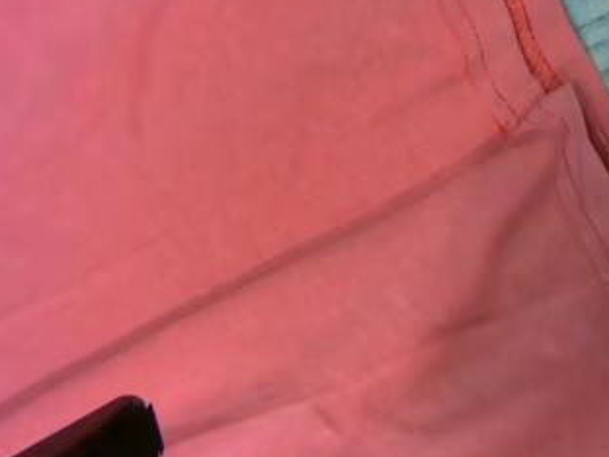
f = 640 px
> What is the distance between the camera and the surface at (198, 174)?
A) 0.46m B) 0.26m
B
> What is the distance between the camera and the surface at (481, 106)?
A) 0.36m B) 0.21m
B
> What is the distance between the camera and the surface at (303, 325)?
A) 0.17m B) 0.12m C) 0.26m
C
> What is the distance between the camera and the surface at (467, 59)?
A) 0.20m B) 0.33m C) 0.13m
A
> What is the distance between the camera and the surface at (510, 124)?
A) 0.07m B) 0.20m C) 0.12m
B
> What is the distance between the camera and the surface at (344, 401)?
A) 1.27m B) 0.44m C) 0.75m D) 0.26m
D
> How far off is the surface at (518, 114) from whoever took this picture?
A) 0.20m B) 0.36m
A
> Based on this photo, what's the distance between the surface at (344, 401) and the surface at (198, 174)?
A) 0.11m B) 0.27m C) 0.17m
A
